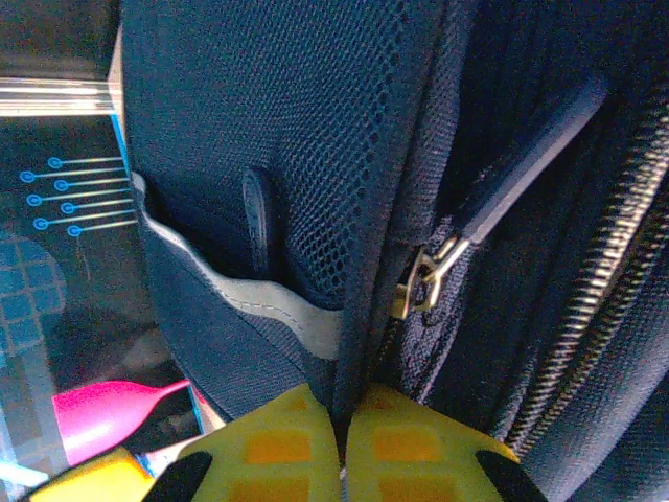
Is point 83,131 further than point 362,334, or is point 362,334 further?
point 83,131

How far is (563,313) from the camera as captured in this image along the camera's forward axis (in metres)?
0.07

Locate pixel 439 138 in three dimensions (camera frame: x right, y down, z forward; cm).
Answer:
(1.7, -1.9, 6.7)

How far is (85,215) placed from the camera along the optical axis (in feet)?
2.08

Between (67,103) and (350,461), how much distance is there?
0.76 m

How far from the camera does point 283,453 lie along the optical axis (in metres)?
0.06

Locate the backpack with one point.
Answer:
(314, 136)

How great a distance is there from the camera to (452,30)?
63 mm

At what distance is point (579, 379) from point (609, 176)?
38 mm

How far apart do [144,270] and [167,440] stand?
0.27 metres

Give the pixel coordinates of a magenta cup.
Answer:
[110,414]

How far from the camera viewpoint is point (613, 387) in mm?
77

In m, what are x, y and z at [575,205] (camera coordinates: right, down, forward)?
(0.042, -0.009, 0.071)

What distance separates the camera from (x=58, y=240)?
607 mm

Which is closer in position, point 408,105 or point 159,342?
point 408,105

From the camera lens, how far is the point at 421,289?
7.6 centimetres

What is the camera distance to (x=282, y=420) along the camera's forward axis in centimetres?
7.3

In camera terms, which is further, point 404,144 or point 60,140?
point 60,140
